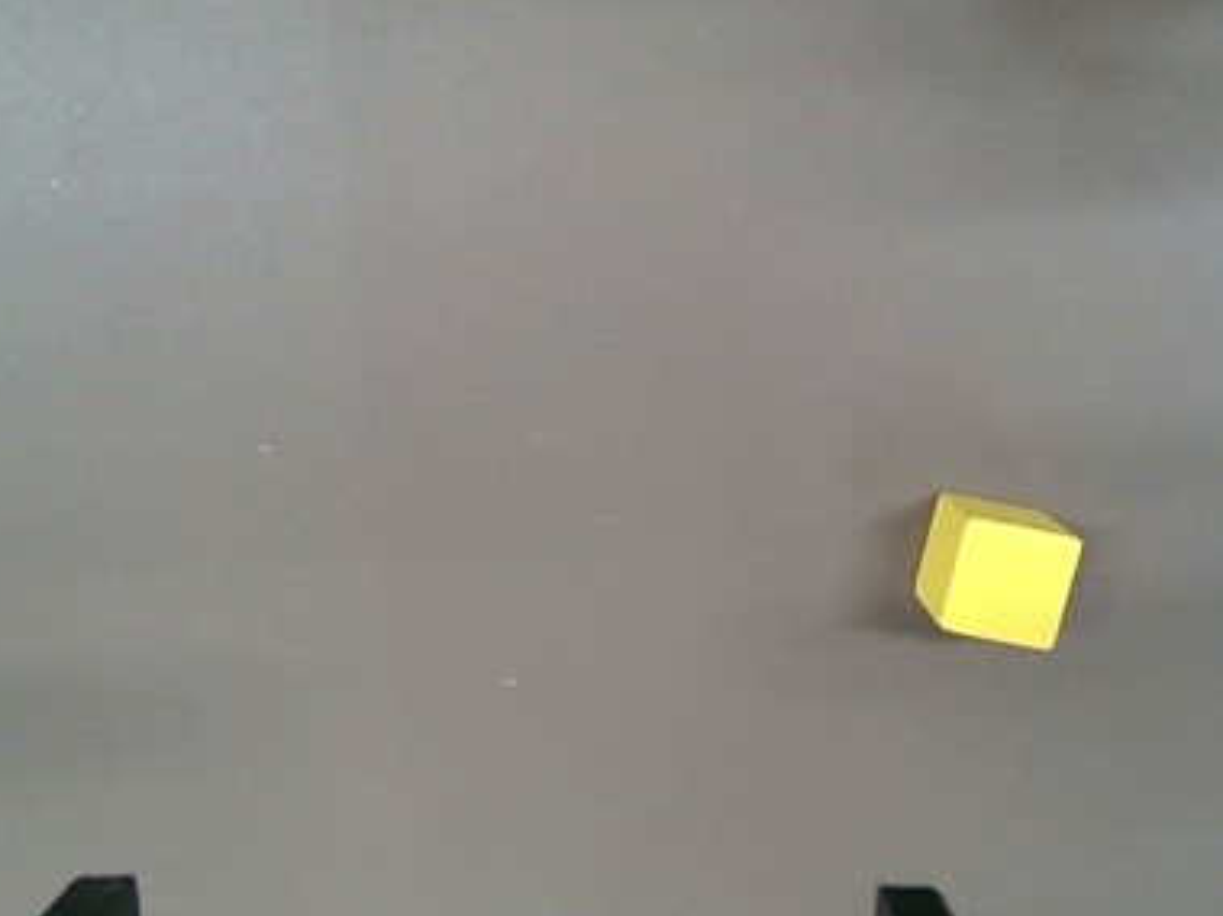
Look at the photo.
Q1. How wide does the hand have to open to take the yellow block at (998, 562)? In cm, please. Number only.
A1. 6.2

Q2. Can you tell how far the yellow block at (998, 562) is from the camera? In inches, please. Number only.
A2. 20.1

